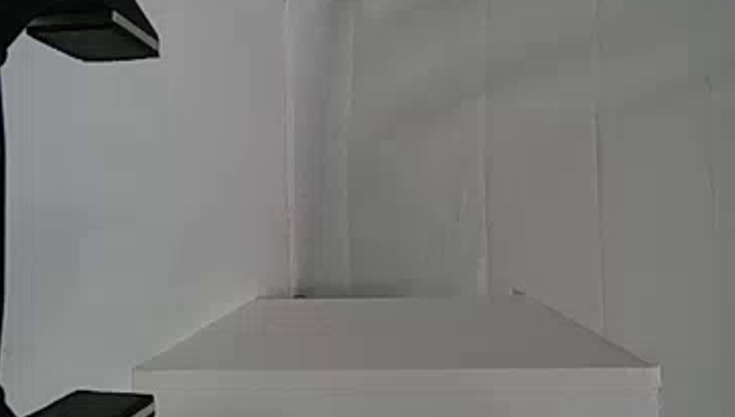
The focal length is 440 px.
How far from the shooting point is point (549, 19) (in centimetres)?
91.8

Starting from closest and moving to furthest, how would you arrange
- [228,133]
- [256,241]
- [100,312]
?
[100,312] → [228,133] → [256,241]

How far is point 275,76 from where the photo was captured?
805mm

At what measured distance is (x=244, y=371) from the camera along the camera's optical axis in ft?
1.098

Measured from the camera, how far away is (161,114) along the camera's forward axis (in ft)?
1.340

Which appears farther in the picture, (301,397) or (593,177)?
(593,177)

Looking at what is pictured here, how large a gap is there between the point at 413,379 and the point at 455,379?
32 millimetres

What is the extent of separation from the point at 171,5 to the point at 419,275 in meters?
0.652

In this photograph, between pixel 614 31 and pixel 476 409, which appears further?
pixel 614 31

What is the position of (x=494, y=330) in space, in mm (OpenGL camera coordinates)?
(126, -122, -430)

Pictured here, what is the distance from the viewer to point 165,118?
41.6 centimetres

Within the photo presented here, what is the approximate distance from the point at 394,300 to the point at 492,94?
52.8 cm

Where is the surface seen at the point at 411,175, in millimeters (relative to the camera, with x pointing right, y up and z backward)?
(91, 67, -915)

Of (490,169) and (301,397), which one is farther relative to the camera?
(490,169)

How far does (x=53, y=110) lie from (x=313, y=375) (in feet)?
0.824

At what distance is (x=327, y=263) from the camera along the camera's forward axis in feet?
2.997

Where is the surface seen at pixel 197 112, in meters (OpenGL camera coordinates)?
(-0.186, 0.104, -0.485)

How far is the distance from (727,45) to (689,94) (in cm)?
12.6

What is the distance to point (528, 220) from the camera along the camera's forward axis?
90.3cm

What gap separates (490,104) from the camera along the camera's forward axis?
91.5cm

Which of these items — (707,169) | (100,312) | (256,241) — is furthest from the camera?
(707,169)

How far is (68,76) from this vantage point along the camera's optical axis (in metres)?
0.293

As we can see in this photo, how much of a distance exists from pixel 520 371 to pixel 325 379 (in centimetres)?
14.7
